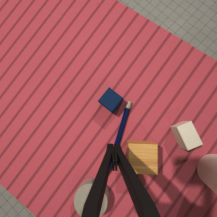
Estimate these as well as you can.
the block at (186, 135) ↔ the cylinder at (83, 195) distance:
7.5 inches.
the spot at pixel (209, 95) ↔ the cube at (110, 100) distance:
7.1 inches.
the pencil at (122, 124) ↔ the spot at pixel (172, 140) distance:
3.7 inches.
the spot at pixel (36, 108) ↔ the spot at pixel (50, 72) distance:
3.1 inches.
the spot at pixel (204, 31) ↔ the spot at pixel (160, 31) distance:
3.3 inches.
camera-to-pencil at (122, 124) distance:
10.1 inches.
